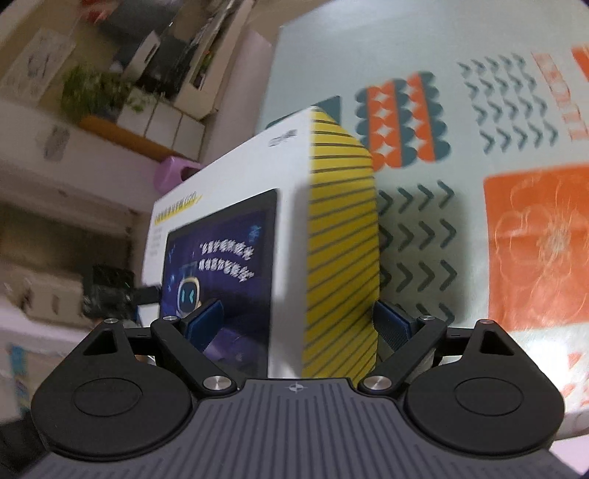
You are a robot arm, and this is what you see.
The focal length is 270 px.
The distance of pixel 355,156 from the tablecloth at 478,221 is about 8.9 centimeters.
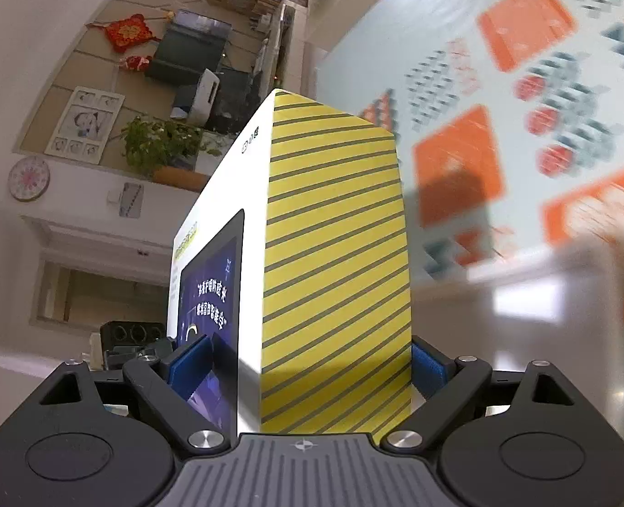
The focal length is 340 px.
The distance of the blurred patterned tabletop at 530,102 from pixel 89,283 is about 370.5 centimeters.
